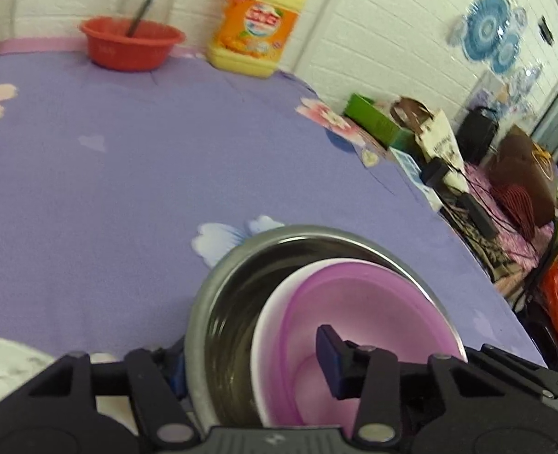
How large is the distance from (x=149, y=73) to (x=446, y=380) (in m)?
0.56

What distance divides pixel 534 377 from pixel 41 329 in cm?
29.1

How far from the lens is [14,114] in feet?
0.95

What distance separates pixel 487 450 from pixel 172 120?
16.66 inches

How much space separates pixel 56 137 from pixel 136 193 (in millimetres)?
124

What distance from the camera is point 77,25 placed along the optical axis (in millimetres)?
486

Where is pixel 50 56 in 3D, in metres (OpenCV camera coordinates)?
(-0.385, -0.298, 0.433)

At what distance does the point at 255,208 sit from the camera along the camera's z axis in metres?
0.33

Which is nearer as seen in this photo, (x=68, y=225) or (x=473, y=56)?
(x=68, y=225)

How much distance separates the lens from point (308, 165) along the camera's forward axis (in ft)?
1.42

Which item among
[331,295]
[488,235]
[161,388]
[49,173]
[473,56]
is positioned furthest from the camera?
[473,56]

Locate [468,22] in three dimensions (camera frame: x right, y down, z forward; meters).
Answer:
(0.638, -0.707, 0.882)

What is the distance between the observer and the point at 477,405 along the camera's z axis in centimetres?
6.0

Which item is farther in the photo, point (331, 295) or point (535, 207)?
point (535, 207)

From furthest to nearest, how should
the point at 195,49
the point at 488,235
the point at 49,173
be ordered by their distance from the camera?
the point at 488,235 > the point at 195,49 > the point at 49,173

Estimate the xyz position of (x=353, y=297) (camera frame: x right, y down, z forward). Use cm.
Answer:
(3.6, 3.4, 15.9)

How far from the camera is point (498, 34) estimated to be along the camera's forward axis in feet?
3.17

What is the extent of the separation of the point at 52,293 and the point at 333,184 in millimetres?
333

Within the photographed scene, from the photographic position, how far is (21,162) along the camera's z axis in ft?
0.81

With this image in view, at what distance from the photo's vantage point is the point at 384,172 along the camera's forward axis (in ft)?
1.67

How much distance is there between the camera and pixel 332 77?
34.20 inches

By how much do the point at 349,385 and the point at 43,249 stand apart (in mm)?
218

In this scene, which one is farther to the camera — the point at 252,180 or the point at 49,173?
the point at 252,180
